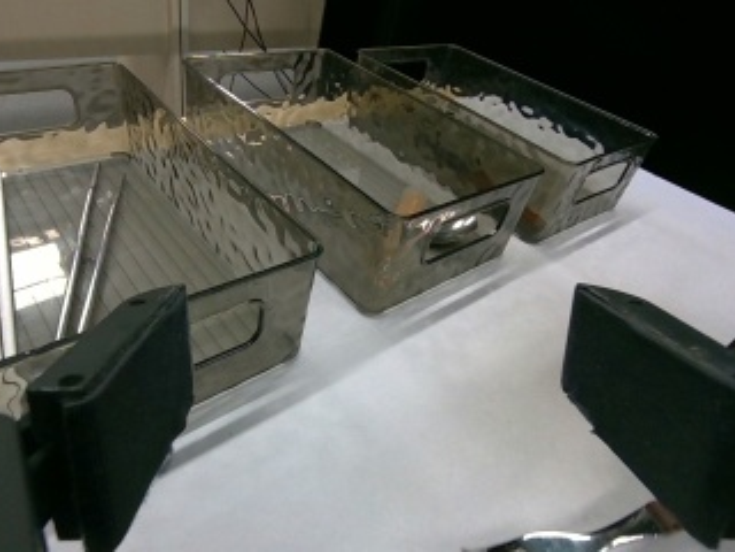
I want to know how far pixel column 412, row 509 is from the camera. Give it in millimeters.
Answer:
227
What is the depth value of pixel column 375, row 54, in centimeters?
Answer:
54.4
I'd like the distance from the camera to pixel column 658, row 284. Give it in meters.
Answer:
0.417
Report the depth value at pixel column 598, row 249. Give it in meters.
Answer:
0.442
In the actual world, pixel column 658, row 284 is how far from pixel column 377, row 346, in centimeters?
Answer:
26.0
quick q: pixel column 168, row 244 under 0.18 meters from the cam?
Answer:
no
